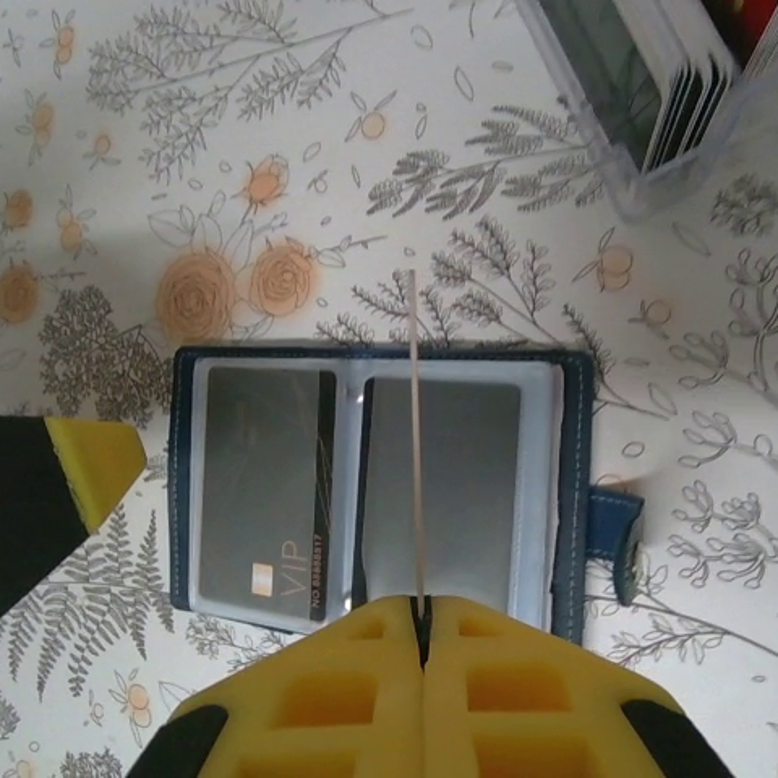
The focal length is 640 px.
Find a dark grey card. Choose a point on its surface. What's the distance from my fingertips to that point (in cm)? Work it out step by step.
Where the fingertips would meet: at (422, 629), depth ≈ 9.3 cm
Dark grey card: at (268, 417), depth ≈ 22.4 cm
Ahead = object depth - fingertip depth = 22.4 - 9.3 = 13.1 cm
Right of the fingertips ≈ -5.3 cm
Down from the fingertips ≈ -2.5 cm
Distance = √(ahead² + right² + down²) = √(13.1² + (-5.3)² + (-2.5)²) = 14.4 cm
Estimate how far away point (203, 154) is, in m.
0.254
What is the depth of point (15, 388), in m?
0.293
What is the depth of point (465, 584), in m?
0.198
